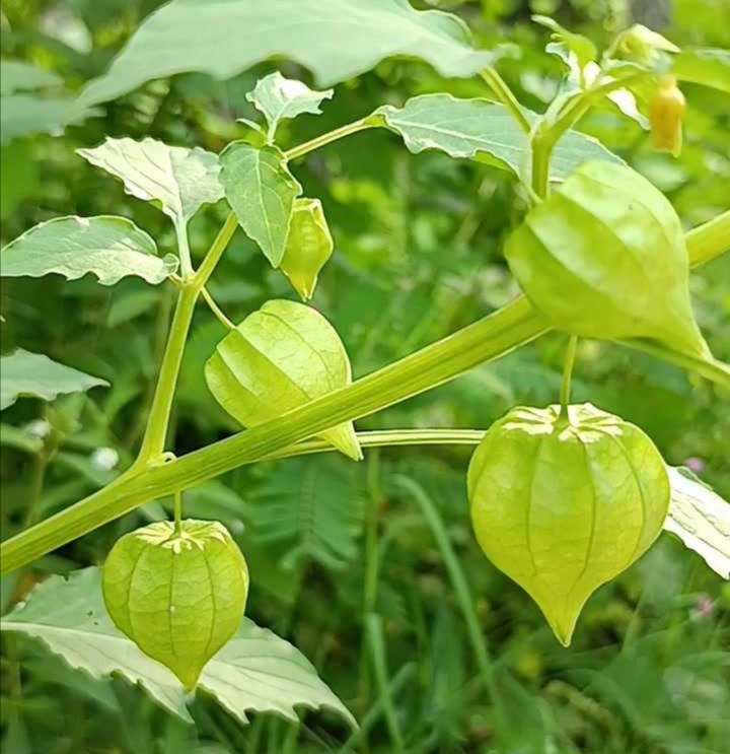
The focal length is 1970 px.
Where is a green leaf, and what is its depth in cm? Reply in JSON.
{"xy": [482, 133], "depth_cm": 28.9}
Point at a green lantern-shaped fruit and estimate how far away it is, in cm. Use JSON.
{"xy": [566, 503], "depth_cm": 26.6}
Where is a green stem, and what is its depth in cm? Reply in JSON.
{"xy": [167, 378], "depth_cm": 28.8}
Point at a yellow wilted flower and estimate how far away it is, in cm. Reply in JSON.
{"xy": [667, 116], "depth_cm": 24.1}
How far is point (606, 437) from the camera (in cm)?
26.8
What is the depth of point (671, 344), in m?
0.245
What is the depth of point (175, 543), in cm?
29.3
